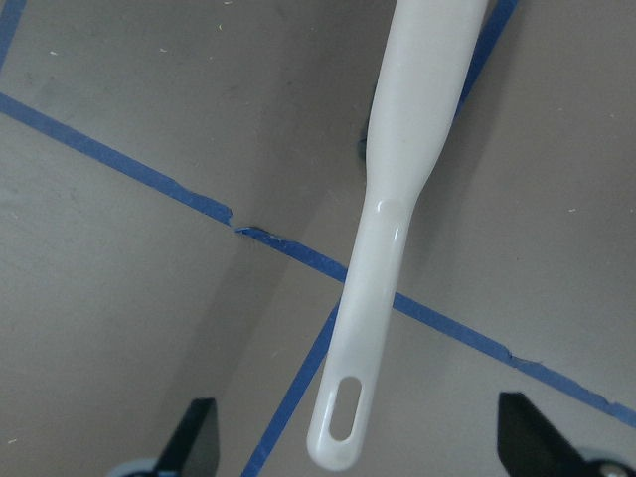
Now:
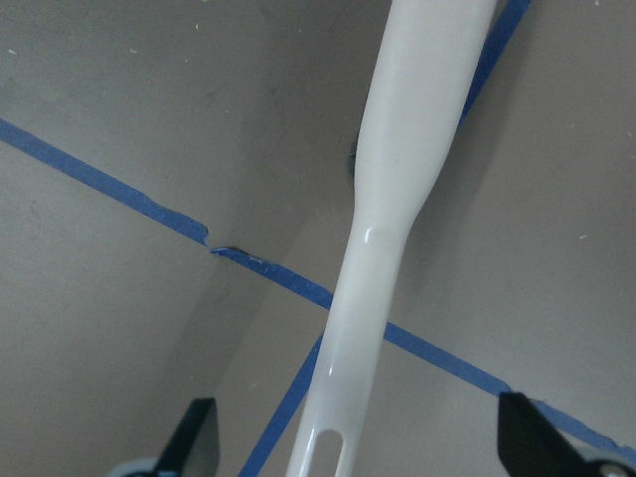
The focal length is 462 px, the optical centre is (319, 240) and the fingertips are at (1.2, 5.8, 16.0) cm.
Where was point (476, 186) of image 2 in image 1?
[474, 165]
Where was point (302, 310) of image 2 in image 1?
[318, 283]
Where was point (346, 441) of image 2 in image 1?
[364, 386]
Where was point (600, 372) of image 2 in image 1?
[592, 334]
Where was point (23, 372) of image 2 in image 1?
[63, 347]
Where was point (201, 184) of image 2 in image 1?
[225, 169]
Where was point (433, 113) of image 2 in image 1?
[435, 99]
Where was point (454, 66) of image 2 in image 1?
[452, 57]
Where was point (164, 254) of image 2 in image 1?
[192, 234]
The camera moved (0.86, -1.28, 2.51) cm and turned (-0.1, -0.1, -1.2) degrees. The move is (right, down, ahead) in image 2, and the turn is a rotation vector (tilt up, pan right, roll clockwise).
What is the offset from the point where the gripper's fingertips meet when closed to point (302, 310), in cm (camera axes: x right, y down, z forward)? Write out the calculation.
Match in image 1: (318, 283)
Lens distortion: small
Without the rotation = (318, 283) rotated by (0.1, 0.1, 1.2) degrees = (318, 282)
Parallax in y = 282 - 310 = -28 px
Pixels from centre = 282 - 240 = 42 px
Depth = (focal length × move down - pixels from centre × move ahead) / parallax = (462 × (-1.28) - 42 × 2.51) / (-28) = (-591.36 - 105.42) / (-28) = -696.78 / (-28) = 24.9 cm
Right of the camera = (x - centre x) × depth / focal length = (302 - 319) × 24.9 / 462 = -0.9 cm
Down from the camera = (y - centre y) × depth / focal length = (310 - 240) × 24.9 / 462 = 3.8 cm
From the fingertips = (right, down, depth) - fingertips = (-0.9, 3.8, 24.9) - (1.2, 5.8, 16.0) = (-2.1, -2.0, 8.9) cm
Between the fingers? no
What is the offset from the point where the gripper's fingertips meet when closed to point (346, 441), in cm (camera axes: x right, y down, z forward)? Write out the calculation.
Match in image 1: (364, 386)
Lens distortion: small
Without the rotation = (364, 386) rotated by (0.1, 0.1, 1.2) degrees = (362, 386)
Parallax in y = 386 - 441 = -55 px
Pixels from centre = 386 - 240 = 146 px
Depth = (focal length × move down - pixels from centre × move ahead) / parallax = (462 × (-1.28) - 146 × 2.51) / (-55) = (-591.36 - 366.46) / (-55) = -957.82 / (-55) = 17.4 cm
Right of the camera = (x - centre x) × depth / focal length = (346 - 319) × 17.4 / 462 = 1.0 cm
Down from the camera = (y - centre y) × depth / focal length = (441 - 240) × 17.4 / 462 = 7.6 cm
From the fingertips = (right, down, depth) - fingertips = (1.0, 7.6, 17.4) - (1.2, 5.8, 16.0) = (-0.2, 1.8, 1.4) cm
Between the fingers? no
